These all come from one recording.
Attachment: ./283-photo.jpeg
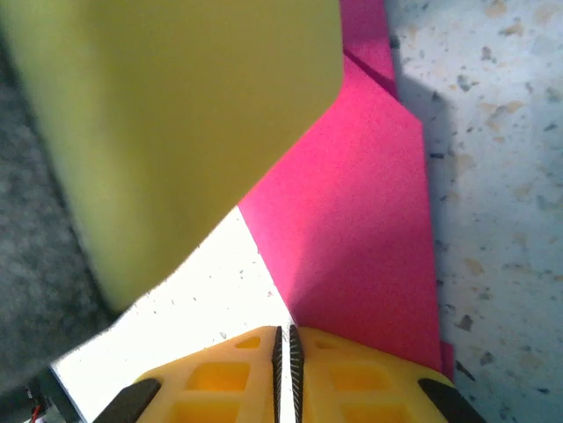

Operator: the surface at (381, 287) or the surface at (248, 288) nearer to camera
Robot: the surface at (381, 287)
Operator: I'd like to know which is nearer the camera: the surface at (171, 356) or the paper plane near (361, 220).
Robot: the paper plane near (361, 220)
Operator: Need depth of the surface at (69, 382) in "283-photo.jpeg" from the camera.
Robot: 0.29 m
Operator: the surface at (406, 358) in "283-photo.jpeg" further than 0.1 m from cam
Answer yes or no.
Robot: no
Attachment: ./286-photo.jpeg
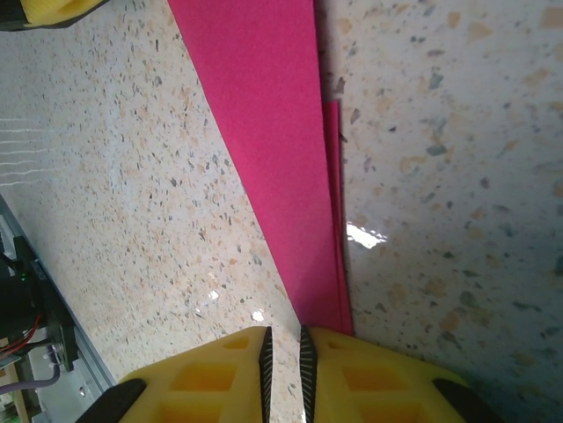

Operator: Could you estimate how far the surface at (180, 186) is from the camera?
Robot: 0.13 m
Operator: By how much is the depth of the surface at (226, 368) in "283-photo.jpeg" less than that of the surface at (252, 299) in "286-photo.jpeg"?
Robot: 0.04 m
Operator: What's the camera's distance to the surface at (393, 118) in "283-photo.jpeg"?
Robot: 0.06 m
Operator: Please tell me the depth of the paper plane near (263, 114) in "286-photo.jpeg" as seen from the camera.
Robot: 0.08 m
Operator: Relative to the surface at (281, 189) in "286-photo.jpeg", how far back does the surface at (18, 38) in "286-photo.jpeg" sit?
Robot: 0.17 m
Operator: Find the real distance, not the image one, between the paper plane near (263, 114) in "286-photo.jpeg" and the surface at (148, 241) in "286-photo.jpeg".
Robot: 0.10 m
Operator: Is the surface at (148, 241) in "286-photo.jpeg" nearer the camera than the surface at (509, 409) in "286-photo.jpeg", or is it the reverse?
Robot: the surface at (509, 409) in "286-photo.jpeg"
